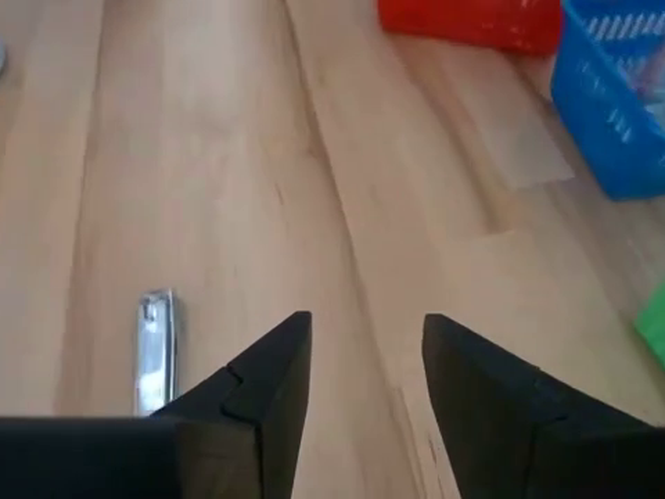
Which is nearer to the camera, would you say: the surface at (x=295, y=293) or the surface at (x=541, y=154)?
the surface at (x=295, y=293)
Quick check: how far is the surface at (x=488, y=311) from the surface at (x=421, y=60)?
roughly 18.5 centimeters
The surface at (x=24, y=24) closer than 60 centimeters to the lens?
yes
Which is closest to the camera between the surface at (x=345, y=133) and the surface at (x=522, y=376)?
the surface at (x=522, y=376)
In terms of distance to the camera, which is greater: the surface at (x=421, y=60) or the surface at (x=488, y=311)?
the surface at (x=421, y=60)
I'm wondering how far the surface at (x=541, y=154) is from the surface at (x=24, y=24).
roughly 37.3 centimeters
